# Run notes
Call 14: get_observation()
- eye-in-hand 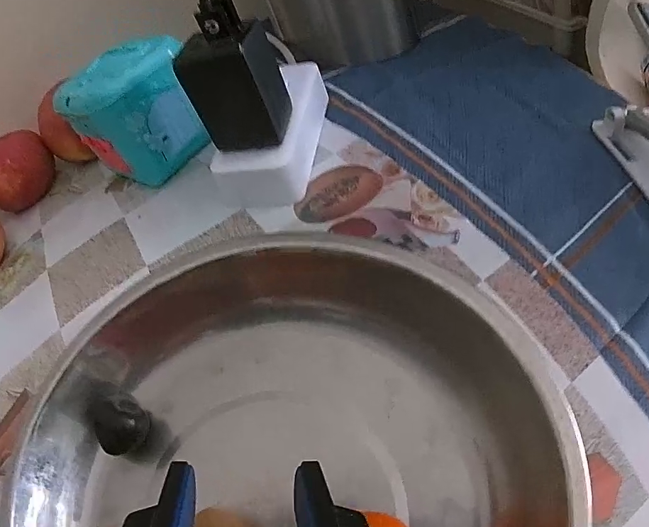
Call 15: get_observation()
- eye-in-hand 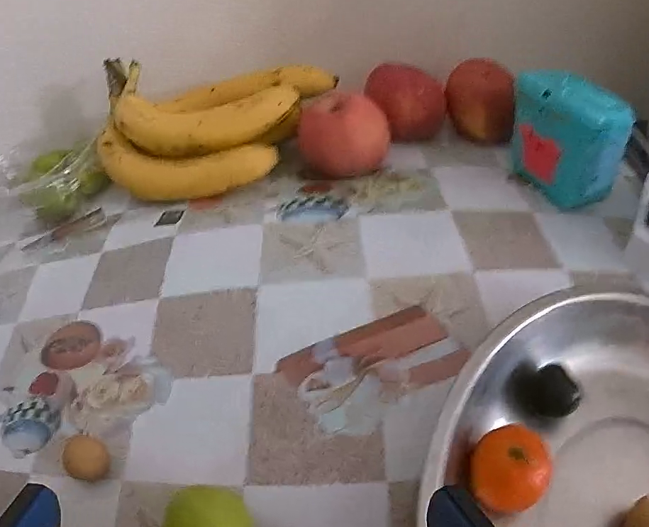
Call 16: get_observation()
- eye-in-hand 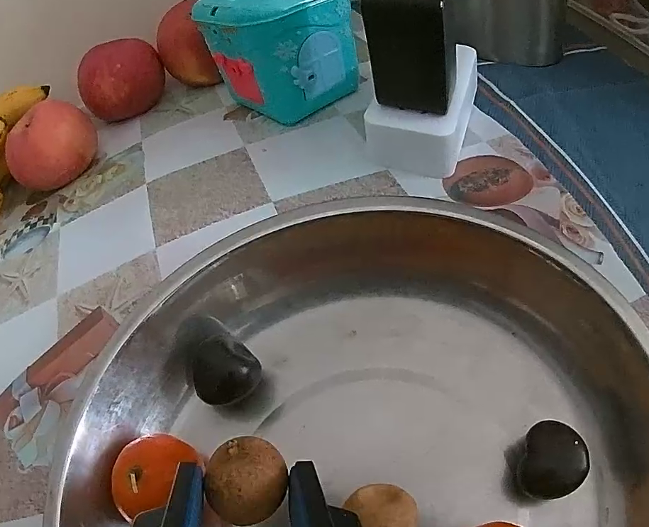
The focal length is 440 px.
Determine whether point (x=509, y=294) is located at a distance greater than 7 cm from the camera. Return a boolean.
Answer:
true
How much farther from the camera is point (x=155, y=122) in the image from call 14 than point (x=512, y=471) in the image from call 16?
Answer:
11.9 cm
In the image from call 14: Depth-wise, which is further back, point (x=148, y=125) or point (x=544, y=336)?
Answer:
point (x=148, y=125)
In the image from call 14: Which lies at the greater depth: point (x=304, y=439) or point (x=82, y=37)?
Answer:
point (x=82, y=37)
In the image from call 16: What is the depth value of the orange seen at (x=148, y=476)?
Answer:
about 12.4 cm
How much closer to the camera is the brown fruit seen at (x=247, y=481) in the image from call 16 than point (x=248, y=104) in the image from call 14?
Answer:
10.4 cm
